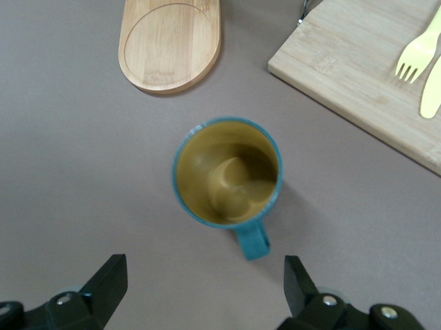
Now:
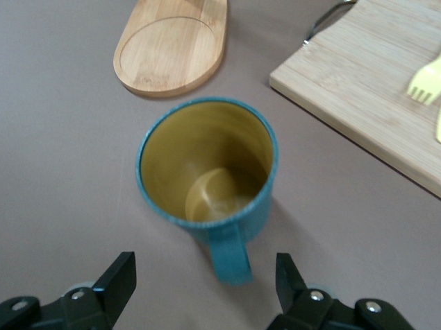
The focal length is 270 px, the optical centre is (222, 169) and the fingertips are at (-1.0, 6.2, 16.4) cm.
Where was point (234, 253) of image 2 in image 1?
[257, 239]
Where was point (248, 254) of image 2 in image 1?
[265, 229]
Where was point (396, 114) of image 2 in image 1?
[385, 92]
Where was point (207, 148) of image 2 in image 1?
[222, 148]
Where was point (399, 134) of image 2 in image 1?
[387, 112]
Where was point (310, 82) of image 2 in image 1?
[305, 66]
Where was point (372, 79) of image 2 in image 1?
[363, 57]
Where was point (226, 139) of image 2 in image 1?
[236, 140]
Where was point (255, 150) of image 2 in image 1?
[262, 148]
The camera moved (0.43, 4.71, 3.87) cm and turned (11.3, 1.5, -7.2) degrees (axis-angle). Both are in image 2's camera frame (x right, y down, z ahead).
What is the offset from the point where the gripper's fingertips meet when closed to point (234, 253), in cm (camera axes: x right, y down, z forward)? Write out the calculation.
Match in image 1: (257, 239)
Lens distortion: small
Corrected for the turn = (257, 239) rotated by (-11.3, -1.5, 7.2) degrees = (239, 303)
Parallax in y = 303 - 253 = 50 px
Pixels from centre = 303 - 169 = 134 px
Depth = (focal length * move down - pixels from centre * move ahead) / parallax = (270 * 4.71 - 134 * 3.87) / 50 = (1271.7 - 518.58) / 50 = 753.12 / 50 = 15.1 cm
Right of the camera = (x - centre x) * depth / focal length = (234 - 222) * 15.1 / 270 = 0.7 cm
Down from the camera = (y - centre y) * depth / focal length = (253 - 169) * 15.1 / 270 = 4.7 cm
From the fingertips = (right, down, depth) - fingertips = (0.7, 4.7, 15.1) - (-1.0, 6.2, 16.4) = (1.7, -1.5, -1.3) cm
If I closed now, would that point be between the fingertips? maybe
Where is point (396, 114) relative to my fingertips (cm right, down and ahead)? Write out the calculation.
Match in image 1: (385, 92)
Lens distortion: small
Corrected for the turn = (385, 92) rotated by (-11.3, -1.5, 7.2) degrees = (376, 167)
Parallax in y = 167 - 114 = 53 px
Pixels from centre = 167 - 169 = -2 px
Depth = (focal length * move down - pixels from centre * move ahead) / parallax = (270 * 4.71 - (-2) * 3.87) / 53 = (1271.7 - (-7.74)) / 53 = 1279.44 / 53 = 24.1 cm
Right of the camera ≈ 15.7 cm
Down from the camera ≈ -5.0 cm
From the fingertips = (right, down, depth) - fingertips = (15.7, -5.0, 24.1) - (-1.0, 6.2, 16.4) = (16.7, -11.2, 7.7) cm
If I closed now, would that point be between the fingertips? no
